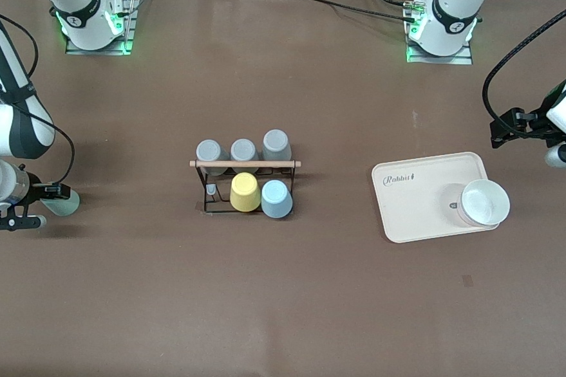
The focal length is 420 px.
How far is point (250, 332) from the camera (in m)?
1.009
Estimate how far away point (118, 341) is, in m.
1.002
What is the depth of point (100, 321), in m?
1.016
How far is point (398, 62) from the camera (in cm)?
125.6
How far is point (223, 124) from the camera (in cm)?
119.0
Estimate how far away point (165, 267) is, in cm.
106.1
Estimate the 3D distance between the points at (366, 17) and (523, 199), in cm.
70.7
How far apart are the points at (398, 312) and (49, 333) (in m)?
0.841
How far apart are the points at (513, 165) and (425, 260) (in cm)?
37.8
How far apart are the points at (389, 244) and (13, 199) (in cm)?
86.4
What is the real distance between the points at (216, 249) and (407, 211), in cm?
50.8
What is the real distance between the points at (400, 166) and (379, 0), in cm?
57.0
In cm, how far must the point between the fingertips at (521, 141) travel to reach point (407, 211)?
43.0
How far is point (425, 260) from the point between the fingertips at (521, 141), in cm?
44.6
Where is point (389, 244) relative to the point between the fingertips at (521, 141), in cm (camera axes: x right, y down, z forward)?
-10.4, 21.2, 38.0
